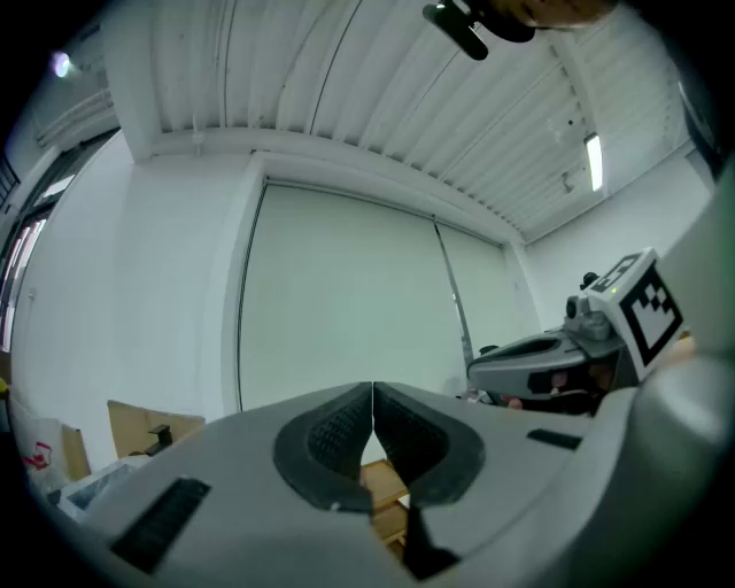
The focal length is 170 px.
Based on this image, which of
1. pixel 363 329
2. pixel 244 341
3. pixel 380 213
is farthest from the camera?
pixel 380 213

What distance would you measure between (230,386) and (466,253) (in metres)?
2.508

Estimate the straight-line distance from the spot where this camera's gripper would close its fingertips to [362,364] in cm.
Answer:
97.7

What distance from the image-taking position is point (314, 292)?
1043 mm

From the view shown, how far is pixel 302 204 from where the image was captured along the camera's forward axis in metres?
1.243

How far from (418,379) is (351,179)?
1.722 meters

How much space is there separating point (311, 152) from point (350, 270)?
1.075m

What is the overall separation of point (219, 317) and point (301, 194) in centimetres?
114.2

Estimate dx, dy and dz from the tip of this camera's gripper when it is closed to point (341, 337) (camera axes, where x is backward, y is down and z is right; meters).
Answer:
(-0.907, 0.212, -0.163)

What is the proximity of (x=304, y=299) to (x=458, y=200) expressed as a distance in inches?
83.76

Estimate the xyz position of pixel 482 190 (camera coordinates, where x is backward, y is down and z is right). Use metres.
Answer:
(-1.847, -1.380, 1.541)

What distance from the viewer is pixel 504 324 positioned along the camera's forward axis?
182.1cm

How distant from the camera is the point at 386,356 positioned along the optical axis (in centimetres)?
109.6

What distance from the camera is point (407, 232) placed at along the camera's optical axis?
1.642 m

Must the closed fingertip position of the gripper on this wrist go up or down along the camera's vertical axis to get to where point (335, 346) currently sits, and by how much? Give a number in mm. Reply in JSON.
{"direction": "down", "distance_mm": 259}

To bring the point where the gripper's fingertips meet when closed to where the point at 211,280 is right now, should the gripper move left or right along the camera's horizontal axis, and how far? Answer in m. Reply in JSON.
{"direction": "left", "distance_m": 0.737}

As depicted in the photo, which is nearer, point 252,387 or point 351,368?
point 252,387

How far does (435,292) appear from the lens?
1512 millimetres

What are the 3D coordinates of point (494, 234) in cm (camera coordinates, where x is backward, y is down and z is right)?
(-234.3, -94.5, 205.1)

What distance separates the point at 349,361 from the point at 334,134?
1837 millimetres

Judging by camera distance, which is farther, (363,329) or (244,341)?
(363,329)

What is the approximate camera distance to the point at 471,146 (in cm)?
129.5

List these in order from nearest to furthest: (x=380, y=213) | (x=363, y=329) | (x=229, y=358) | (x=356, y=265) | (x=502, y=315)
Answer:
(x=229, y=358)
(x=363, y=329)
(x=356, y=265)
(x=380, y=213)
(x=502, y=315)

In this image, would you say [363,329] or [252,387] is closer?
[252,387]

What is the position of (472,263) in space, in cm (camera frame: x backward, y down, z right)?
(-194.1, -37.0, 131.0)

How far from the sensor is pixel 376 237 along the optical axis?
1.438 metres

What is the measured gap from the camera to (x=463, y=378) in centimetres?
132.0
